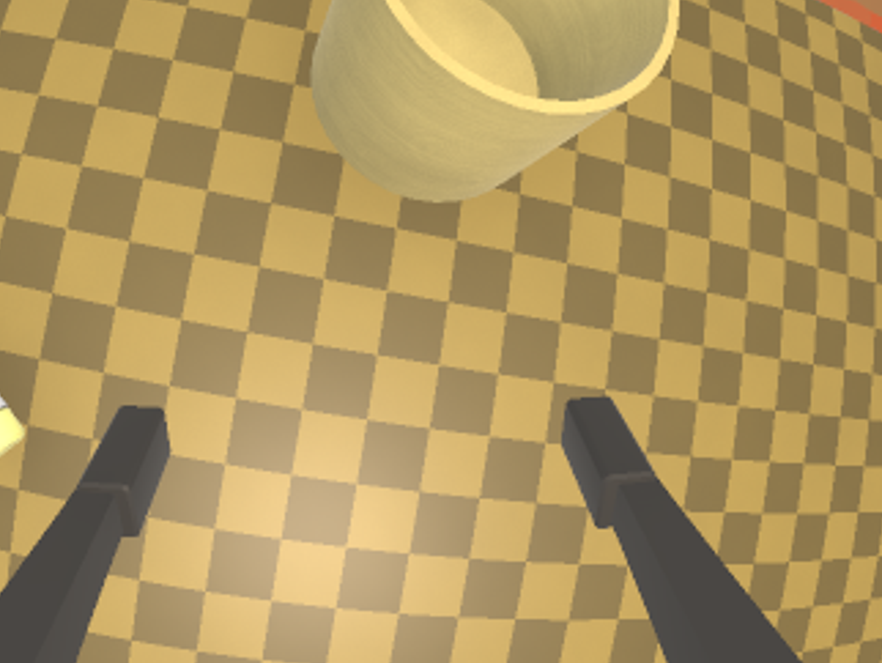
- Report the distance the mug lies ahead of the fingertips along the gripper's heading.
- To be level with the mug, the gripper must still advance 15.9 cm.
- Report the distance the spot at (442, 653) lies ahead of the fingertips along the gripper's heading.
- To be level with the spot at (442, 653), the gripper must still advance 6.3 cm.
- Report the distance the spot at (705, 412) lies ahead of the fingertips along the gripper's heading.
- To be level with the spot at (705, 412), the gripper must still advance 11.5 cm.
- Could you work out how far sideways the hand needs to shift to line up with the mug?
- The left/right gap between the gripper fingers and the mug measures 4.7 cm right.
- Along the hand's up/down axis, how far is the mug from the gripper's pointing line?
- For the arm to point straight at the mug, its up/down shift in the gripper's own frame is 6.3 cm up.
